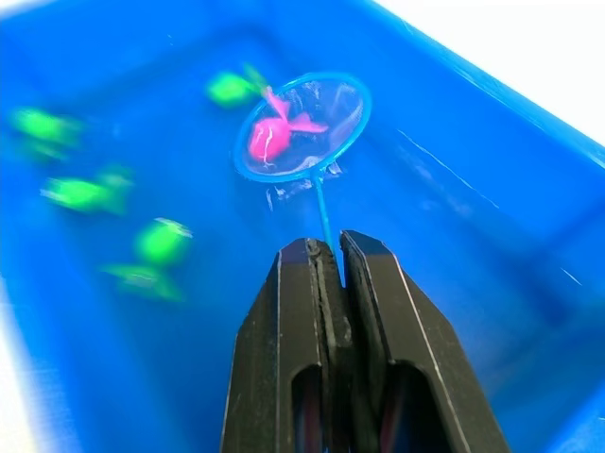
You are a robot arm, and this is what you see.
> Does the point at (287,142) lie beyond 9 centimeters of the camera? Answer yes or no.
Yes
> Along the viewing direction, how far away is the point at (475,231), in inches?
Close to 6.9 inches.
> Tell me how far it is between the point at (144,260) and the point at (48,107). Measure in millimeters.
I get 125 millimeters.
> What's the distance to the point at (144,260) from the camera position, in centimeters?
That's 18.0 centimeters.
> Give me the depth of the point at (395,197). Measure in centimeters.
19.0 centimeters, roughly.
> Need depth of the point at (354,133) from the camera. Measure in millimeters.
Its depth is about 169 millimeters.
